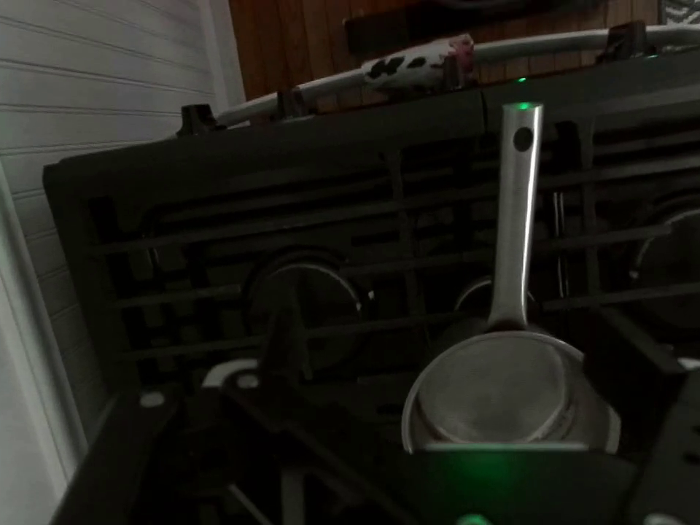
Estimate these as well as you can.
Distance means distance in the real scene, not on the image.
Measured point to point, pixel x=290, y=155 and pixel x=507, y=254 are 192 mm apart.
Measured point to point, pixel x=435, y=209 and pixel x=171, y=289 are 259 mm apart.
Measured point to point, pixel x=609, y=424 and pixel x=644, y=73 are 259 mm apart.
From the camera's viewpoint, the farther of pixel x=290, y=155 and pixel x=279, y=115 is pixel x=279, y=115.
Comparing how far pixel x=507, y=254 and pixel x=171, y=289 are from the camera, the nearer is pixel x=507, y=254.
